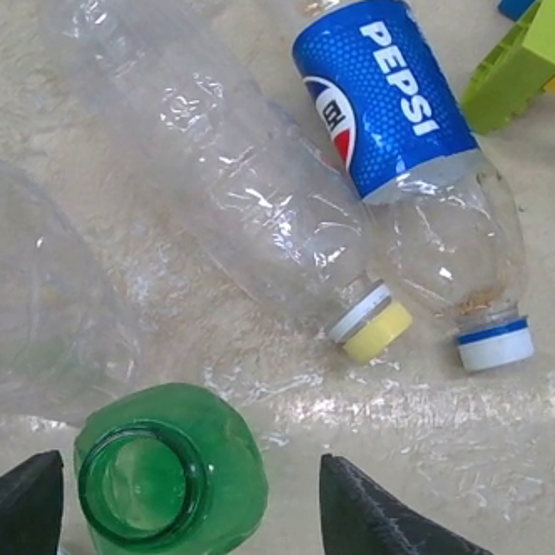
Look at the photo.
Is pulling the yellow cap at (393, 321) to the right in the photo a way to move it away from the green bottle at (171, 477)?
Answer: yes
With a gradient filter shading the upper part of the frame, which of the green bottle at (171, 477) or the yellow cap at (393, 321) receives heavier shading?
Answer: the yellow cap
Suppose you tipped the photo onto its side so its top edge faced right. Which of the yellow cap at (393, 321) or the green bottle at (171, 477) would sit nearer the right edge?
Answer: the yellow cap
If the camera faces along -z, as in OpenGL, which would have the smaller z coordinate, the yellow cap at (393, 321) or the green bottle at (171, 477)?
Answer: the yellow cap
